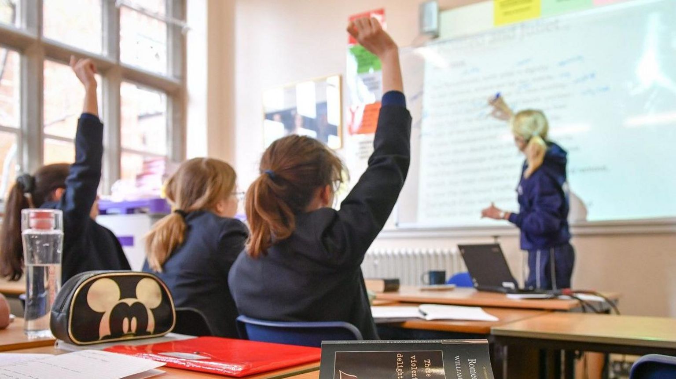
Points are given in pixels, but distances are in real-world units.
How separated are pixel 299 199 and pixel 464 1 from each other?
3.29 metres

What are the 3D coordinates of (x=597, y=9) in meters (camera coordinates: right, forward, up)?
(1.65, 3.77, 1.14)

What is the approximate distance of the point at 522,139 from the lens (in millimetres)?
3625

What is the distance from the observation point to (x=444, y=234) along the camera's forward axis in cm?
428

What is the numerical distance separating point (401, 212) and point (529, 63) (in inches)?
55.2

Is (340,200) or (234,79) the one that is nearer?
(340,200)

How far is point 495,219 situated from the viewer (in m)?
3.73

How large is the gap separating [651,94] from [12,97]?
429cm

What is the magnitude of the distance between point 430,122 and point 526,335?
3110 millimetres

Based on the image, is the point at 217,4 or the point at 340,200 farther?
the point at 217,4

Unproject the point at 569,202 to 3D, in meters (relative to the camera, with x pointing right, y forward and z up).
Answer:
(1.46, 3.75, -0.08)

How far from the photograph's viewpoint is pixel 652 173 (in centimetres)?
347

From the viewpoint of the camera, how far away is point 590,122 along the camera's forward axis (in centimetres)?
374

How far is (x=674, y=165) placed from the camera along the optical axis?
341cm

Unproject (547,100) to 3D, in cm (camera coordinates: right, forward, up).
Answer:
(138, 392, 59)

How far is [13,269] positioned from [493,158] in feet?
9.95

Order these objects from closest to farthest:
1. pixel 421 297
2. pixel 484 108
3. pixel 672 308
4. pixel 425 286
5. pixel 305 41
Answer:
1. pixel 421 297
2. pixel 425 286
3. pixel 672 308
4. pixel 484 108
5. pixel 305 41

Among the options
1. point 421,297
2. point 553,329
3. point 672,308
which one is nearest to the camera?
point 553,329

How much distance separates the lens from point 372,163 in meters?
1.42

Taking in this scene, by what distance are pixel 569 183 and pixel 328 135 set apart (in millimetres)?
2030

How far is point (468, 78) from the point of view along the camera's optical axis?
14.0 feet

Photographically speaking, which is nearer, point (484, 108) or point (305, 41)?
point (484, 108)

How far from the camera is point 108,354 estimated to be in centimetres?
89
